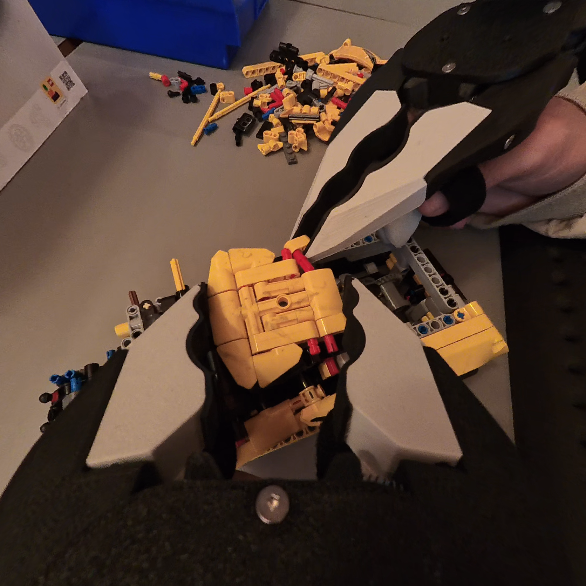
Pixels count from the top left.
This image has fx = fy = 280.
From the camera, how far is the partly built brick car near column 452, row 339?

149 mm

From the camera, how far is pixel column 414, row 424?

67 mm

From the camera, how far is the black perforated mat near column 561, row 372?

184 mm

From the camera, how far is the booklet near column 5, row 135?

229 mm

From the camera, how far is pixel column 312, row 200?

152 mm

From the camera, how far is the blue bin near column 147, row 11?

296 mm

